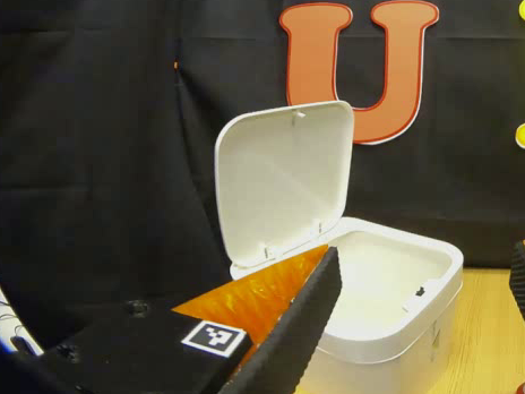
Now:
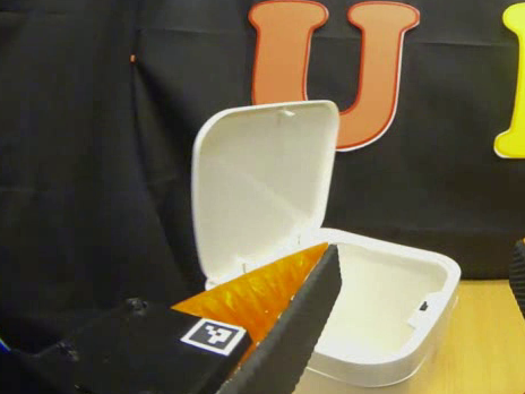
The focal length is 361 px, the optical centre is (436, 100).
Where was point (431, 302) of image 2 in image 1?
[428, 288]
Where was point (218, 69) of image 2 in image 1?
[255, 72]
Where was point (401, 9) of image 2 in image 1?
[421, 7]
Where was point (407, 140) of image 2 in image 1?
[433, 133]
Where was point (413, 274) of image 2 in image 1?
[424, 261]
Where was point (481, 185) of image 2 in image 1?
[506, 175]
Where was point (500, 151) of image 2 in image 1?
[522, 142]
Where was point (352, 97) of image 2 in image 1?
[379, 94]
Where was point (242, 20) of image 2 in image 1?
[274, 25]
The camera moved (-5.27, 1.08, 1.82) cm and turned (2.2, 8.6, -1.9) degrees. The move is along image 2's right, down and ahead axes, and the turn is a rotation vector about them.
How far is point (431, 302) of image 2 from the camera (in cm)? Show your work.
Same point in image 1: (428, 288)
Lens distortion: too large to triangulate
Estimated depth ≈ 26.8 cm
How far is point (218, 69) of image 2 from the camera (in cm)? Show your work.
Same point in image 1: (255, 72)
Lens distortion: too large to triangulate
Estimated depth ≈ 57.4 cm
